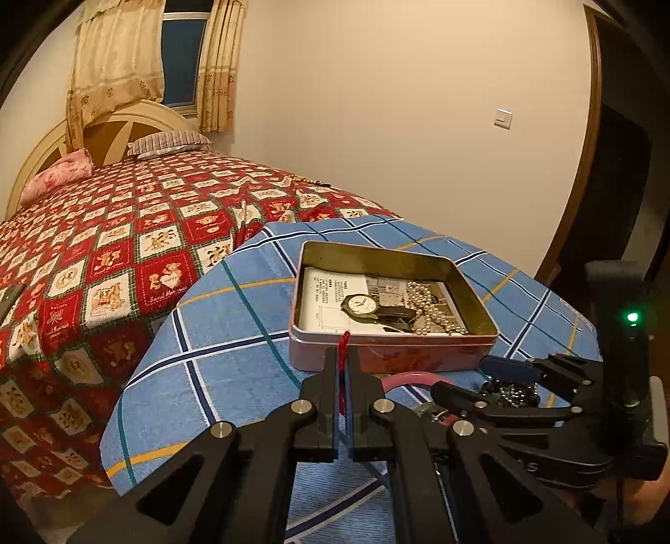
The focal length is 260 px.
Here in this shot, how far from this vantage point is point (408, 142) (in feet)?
4.197

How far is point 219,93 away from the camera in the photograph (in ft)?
4.845

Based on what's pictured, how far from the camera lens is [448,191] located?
124.4 centimetres

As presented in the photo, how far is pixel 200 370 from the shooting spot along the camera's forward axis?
0.593 feet

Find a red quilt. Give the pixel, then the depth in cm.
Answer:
[125,250], 31.0 cm

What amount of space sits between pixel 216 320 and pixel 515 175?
4.454 feet

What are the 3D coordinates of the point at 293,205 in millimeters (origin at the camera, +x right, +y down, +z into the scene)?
(-87, -165, 488)

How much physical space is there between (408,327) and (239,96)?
2.435m

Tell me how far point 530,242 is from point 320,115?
5.373ft

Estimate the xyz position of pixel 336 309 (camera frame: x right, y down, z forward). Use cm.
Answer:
(-0.1, 2.3, 28.0)

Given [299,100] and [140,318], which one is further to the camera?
[299,100]

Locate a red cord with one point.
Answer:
[344, 341]

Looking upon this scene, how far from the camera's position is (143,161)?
1.161 metres

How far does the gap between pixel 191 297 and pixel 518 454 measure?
30.4cm

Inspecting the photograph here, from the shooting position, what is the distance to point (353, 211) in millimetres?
565

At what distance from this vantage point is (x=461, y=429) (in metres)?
0.064

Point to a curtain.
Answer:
(117,55)

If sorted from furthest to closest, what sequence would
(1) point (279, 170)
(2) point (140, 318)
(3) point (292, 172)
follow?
1. (3) point (292, 172)
2. (1) point (279, 170)
3. (2) point (140, 318)

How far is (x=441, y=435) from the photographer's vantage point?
0.218ft

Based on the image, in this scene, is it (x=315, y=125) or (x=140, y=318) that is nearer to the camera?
(x=140, y=318)
